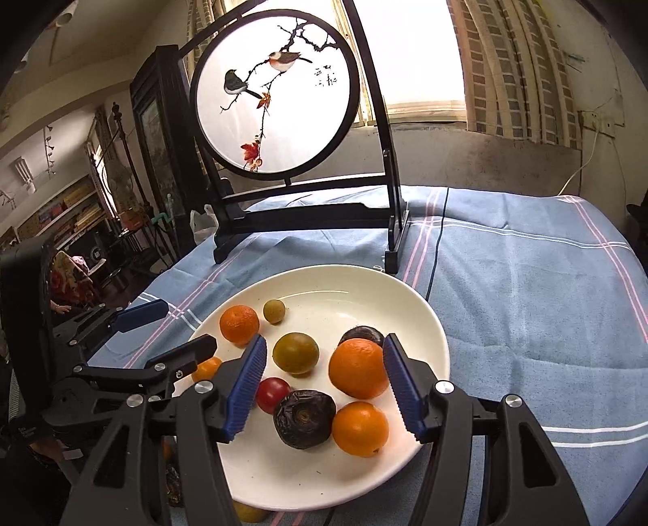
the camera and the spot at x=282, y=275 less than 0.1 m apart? nope
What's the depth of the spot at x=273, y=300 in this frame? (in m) 0.274 m
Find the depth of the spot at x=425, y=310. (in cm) 20.3 cm
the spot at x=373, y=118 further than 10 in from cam yep
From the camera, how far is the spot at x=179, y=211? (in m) 1.454 m
